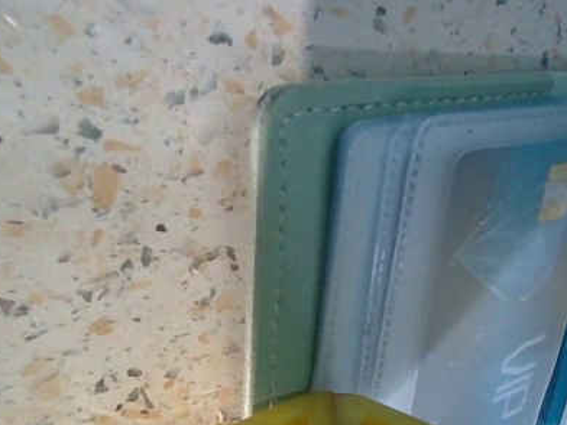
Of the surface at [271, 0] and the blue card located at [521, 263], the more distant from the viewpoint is the blue card located at [521, 263].
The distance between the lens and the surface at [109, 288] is 7.6 cm.
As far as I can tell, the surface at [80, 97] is 6.6 cm from the camera.
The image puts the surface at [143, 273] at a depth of 7.8 cm.
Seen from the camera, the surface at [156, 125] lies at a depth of 7.1 cm.
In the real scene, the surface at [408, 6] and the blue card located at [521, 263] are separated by 5.3 cm, point to point.
